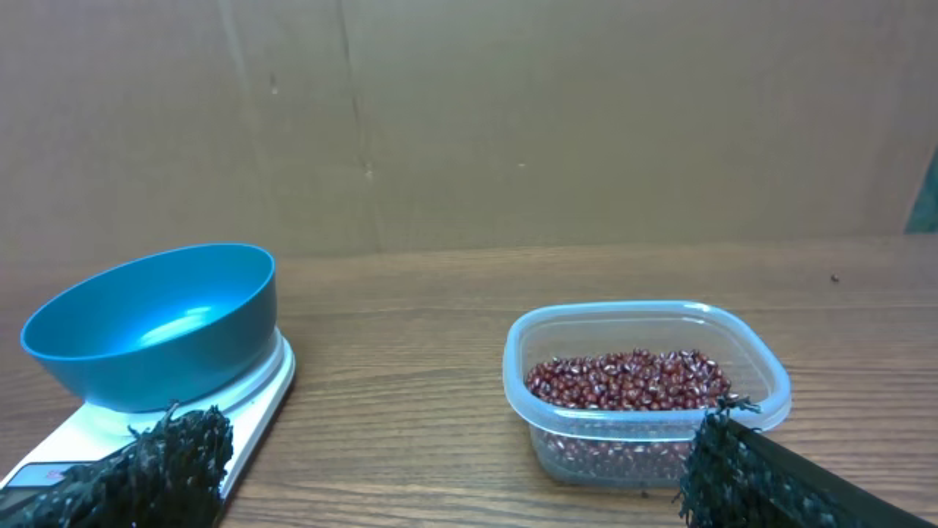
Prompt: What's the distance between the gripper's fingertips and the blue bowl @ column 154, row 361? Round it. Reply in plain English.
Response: About 28 centimetres straight-line.

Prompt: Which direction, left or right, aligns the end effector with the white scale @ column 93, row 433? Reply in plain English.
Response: For the white scale, it's left.

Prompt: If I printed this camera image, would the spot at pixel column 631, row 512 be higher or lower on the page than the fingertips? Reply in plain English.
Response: In the camera image, the spot at pixel column 631, row 512 appears lower than the fingertips.

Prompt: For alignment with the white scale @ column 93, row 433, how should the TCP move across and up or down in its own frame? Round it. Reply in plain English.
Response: The gripper should go 27 centimetres to the left and 18 centimetres down.

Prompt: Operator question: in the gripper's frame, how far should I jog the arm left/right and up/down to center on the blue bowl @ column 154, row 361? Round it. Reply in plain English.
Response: The sideways and vertical offset from the gripper's axis to the blue bowl @ column 154, row 361 is 20 centimetres to the left and 11 centimetres down.

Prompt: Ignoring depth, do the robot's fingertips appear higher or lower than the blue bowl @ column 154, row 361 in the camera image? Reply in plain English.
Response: The robot's fingertips are lower in the camera image.

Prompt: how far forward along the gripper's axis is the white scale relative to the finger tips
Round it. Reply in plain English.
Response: I'd say 18 centimetres.

